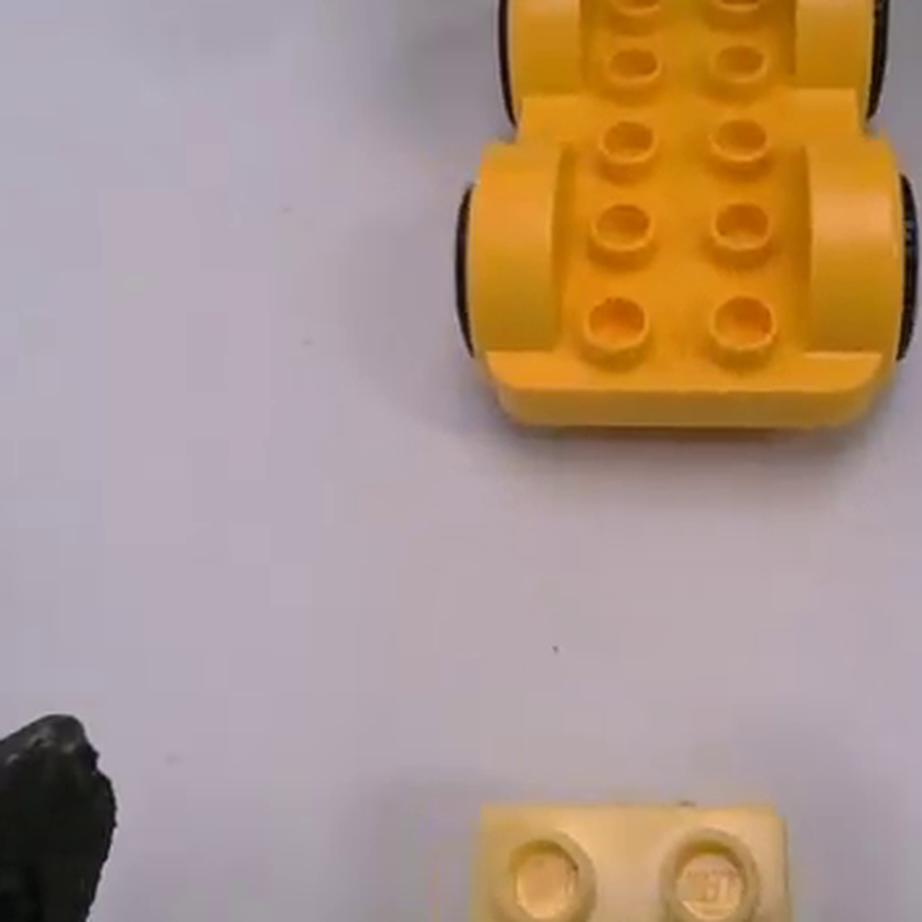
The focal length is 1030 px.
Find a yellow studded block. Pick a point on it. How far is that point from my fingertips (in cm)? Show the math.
Where the fingertips would meet: at (592, 778), depth ≈ 9.5 cm
Yellow studded block: at (613, 915), depth ≈ 9.9 cm
Forward = object depth - fingertip depth = 9.9 - 9.5 = 0.4 cm
Right of the fingertips ≈ 0.2 cm
Down from the fingertips ≈ 1.5 cm
Total distance = √(forward² + right² + down²) = √(0.4² + 0.2² + 1.5²) = 1.6 cm
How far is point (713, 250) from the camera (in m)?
0.14
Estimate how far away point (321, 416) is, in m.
0.16
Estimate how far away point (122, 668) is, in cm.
13.8
